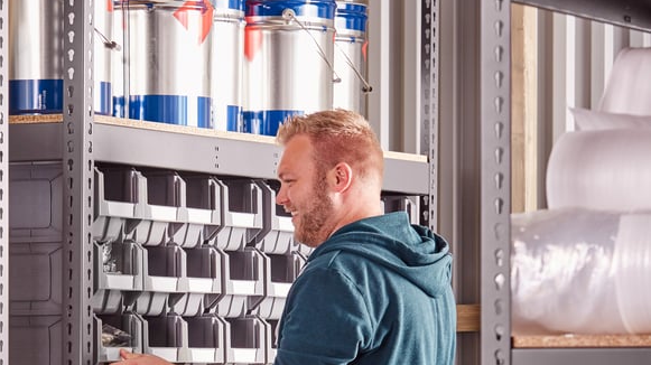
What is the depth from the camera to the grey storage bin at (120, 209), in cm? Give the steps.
Edge pixels: (116, 166), (116, 241)
Real span across the view ≈ 22.3 cm
Span in the image = 241 - 166 = 75 px
Focal length ≈ 2720 px
Distance from the camera = focal length × real span / span in the image = 2720 × 22.3 / 75 = 808.7 cm
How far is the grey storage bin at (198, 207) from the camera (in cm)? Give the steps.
Edge pixels: (194, 175), (194, 247)
Real span across the view ≈ 22.6 cm
Span in the image = 247 - 175 = 72 px
Distance from the camera = focal length × real span / span in the image = 2720 × 22.6 / 72 = 853.8 cm
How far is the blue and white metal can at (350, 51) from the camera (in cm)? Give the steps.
Edge pixels: (352, 2), (351, 111)
Real span across the view ≈ 36.6 cm
Span in the image = √((352 - 351)² + (111 - 2)²) = 109 px
Distance from the camera = focal length × real span / span in the image = 2720 × 36.6 / 109 = 913.3 cm
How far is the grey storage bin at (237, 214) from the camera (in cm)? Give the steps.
Edge pixels: (237, 179), (237, 250)
Real span across the view ≈ 22.9 cm
Span in the image = 250 - 179 = 71 px
Distance from the camera = focal length × real span / span in the image = 2720 × 22.9 / 71 = 877.3 cm
